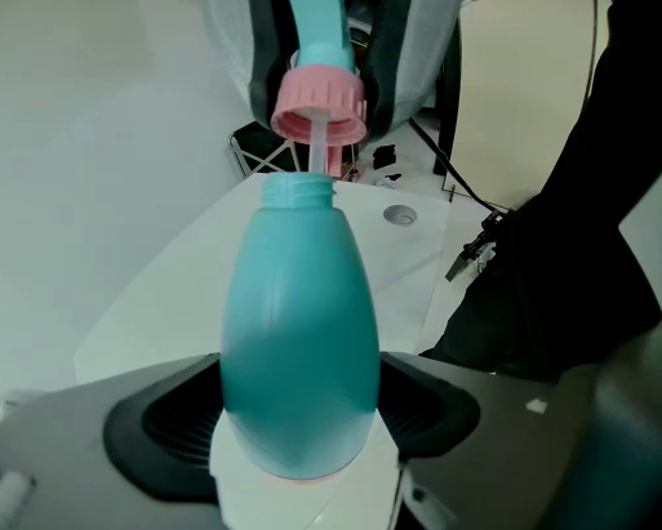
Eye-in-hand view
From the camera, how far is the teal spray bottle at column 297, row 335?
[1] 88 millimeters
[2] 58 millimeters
[2]

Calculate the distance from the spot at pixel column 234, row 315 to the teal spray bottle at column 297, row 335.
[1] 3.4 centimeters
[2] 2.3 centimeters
[2]

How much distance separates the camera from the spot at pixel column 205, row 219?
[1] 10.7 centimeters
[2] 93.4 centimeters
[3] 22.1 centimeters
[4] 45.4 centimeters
[4]

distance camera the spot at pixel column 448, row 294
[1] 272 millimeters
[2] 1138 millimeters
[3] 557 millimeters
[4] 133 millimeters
[2]

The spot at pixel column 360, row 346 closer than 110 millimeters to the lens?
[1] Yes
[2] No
[1]

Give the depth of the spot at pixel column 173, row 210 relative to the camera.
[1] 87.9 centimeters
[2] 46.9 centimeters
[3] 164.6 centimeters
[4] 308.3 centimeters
[1]

